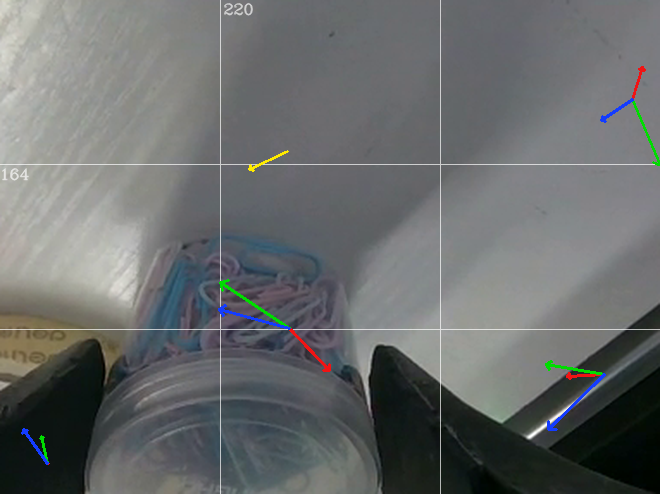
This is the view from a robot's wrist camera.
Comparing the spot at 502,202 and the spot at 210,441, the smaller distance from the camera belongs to the spot at 210,441.
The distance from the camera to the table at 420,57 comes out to one hundred forty-five millimetres.
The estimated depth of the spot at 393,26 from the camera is one hundred forty-one millimetres.
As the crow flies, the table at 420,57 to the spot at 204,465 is ninety-four millimetres.
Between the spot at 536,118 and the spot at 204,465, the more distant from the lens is the spot at 536,118.
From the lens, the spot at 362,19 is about one hundred thirty-nine millimetres away.
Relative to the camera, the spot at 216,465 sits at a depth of one hundred thirty-two millimetres.
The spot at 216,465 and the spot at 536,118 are one hundred one millimetres apart.
